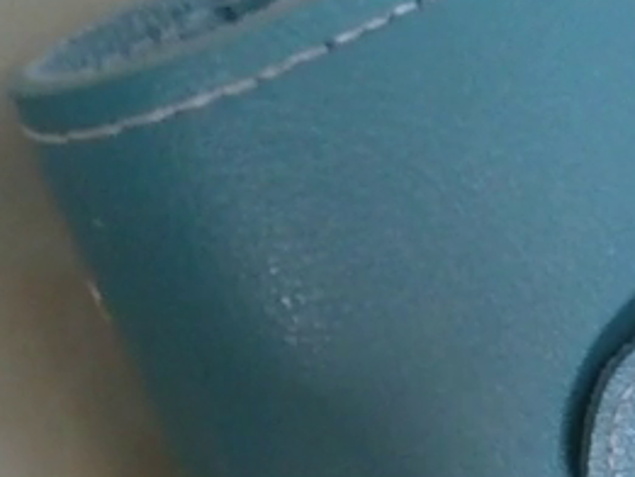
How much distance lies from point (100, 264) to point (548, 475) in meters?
0.048

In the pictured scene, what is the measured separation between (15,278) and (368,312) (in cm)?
2.6

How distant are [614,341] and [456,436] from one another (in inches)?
0.81

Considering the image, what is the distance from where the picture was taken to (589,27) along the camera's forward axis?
8.1 cm

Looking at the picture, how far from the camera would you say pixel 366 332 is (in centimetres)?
7.2

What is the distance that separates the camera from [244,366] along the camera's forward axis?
6.8cm

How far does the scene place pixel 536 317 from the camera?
8.3cm

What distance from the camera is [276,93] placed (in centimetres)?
6.4

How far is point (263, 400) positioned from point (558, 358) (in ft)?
0.100

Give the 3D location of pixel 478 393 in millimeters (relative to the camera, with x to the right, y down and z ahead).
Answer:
(14, 13, 81)

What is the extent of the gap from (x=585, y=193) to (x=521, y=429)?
0.071ft

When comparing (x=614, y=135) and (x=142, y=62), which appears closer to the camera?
(x=142, y=62)

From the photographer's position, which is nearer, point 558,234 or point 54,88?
point 54,88

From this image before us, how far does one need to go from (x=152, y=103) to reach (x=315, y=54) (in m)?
0.012

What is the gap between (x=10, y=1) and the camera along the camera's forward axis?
0.227ft

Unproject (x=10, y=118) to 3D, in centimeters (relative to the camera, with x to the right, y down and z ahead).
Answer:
(-2.1, -0.8, 7.0)

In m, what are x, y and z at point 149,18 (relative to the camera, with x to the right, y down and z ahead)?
(-0.012, -0.016, 0.072)

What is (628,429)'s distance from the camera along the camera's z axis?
90 millimetres

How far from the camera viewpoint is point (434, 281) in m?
0.075

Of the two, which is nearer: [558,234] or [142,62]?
[142,62]

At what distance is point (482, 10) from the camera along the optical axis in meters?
0.073
